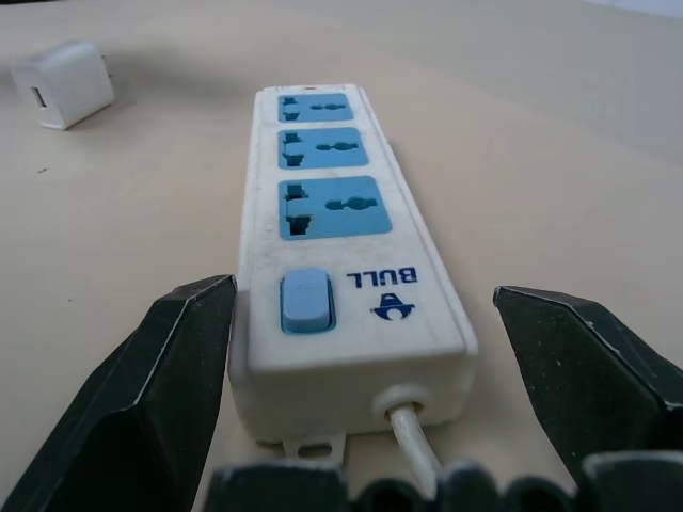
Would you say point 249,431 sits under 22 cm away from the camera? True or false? true
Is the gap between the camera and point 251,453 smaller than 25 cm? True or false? true
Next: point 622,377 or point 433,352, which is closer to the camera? point 622,377
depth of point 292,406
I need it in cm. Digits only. 9.4
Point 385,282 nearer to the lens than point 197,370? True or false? false
